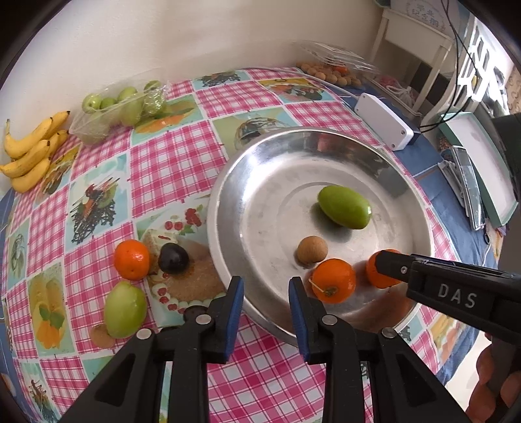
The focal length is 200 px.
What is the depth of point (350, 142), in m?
0.215
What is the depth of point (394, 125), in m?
0.243
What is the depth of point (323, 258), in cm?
16.6
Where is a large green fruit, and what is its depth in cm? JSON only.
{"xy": [344, 206], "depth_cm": 17.1}
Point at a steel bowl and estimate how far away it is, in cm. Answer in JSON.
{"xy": [263, 207], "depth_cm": 20.0}
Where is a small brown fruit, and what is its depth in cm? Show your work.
Pixel: (312, 250)
Opposite edges: (296, 252), (327, 246)
Apparent size = sqrt((327 - 296)**2 + (252 - 246)**2) = 32 px
True size ~ 2.8 cm
Depth = focal length * true size / apparent size = 200 * 2.8 / 32 = 17.5 cm
